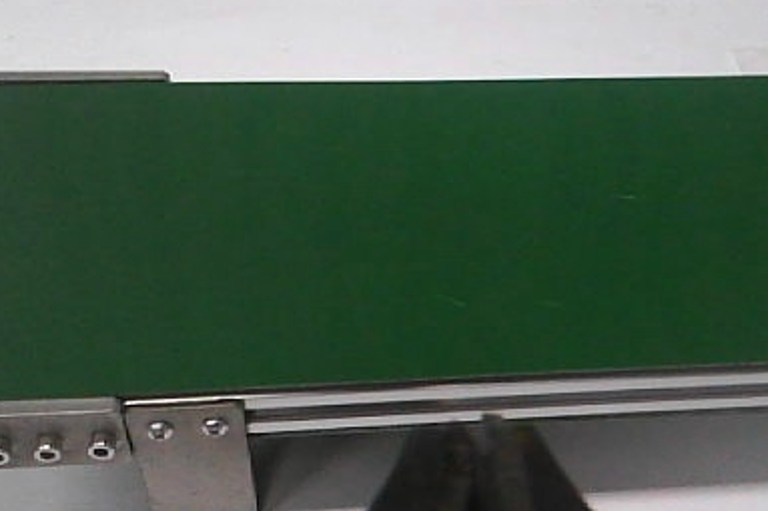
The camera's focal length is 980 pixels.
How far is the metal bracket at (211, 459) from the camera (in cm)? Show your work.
True size: about 3.4 cm
Edges: (141, 470), (250, 454)
Size in pixels = sqrt((250 - 141)^2 + (470 - 454)^2) = 110 px
Distance from the camera = focal length * true size / size in pixels = 980 * 3.4 / 110 = 30.3 cm
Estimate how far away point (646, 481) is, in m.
0.361
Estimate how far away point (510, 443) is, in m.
0.108
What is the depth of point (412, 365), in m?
0.301
